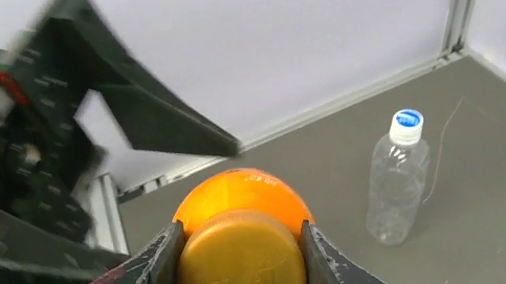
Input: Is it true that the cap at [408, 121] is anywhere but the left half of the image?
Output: yes
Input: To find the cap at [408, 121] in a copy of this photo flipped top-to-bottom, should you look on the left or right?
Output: right
